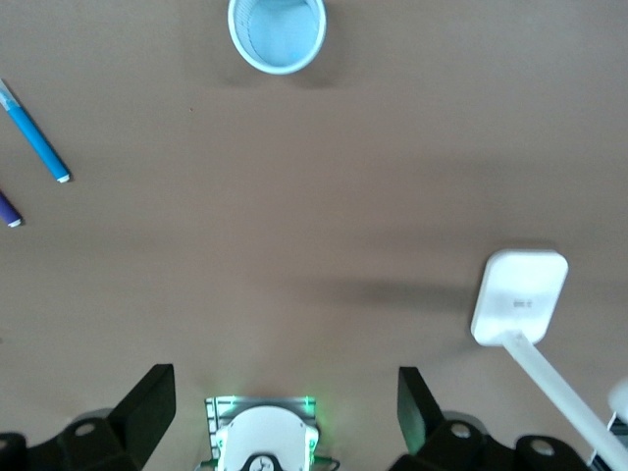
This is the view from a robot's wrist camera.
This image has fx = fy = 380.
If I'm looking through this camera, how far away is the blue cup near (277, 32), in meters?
about 0.434 meters
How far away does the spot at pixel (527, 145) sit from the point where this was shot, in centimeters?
about 50.1 centimeters
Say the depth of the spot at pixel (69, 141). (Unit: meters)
about 0.481 meters
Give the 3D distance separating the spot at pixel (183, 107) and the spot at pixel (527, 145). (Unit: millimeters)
about 449 millimeters
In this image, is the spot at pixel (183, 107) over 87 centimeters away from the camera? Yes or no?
no
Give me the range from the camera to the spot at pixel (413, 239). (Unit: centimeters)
about 55.3 centimeters
